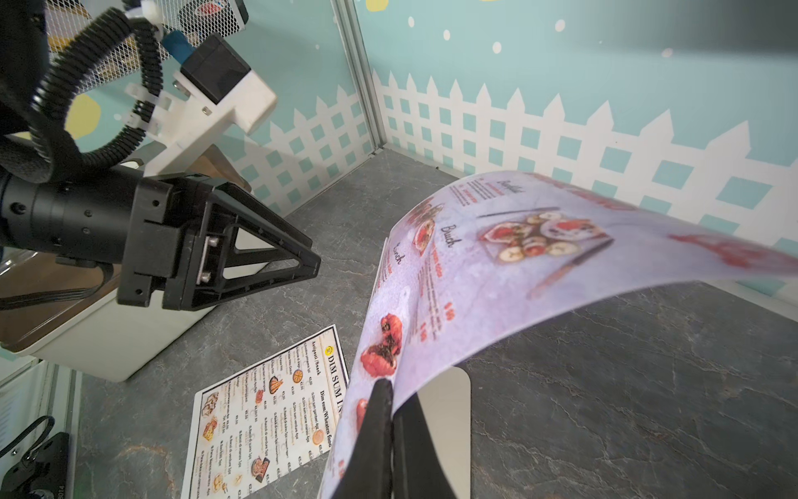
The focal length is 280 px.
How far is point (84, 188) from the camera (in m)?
0.151
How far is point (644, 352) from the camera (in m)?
0.304
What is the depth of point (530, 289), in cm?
6.7
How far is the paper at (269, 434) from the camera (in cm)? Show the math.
Actual size ≈ 14.6 cm
Edge pixels: (238, 372), (288, 472)
Size in pixels = √((288 − 238)² + (472 − 372)²) = 112 px
Distance = focal length × actual size ÷ size in pixels = 280 × 14.6 ÷ 112 = 36.5 cm
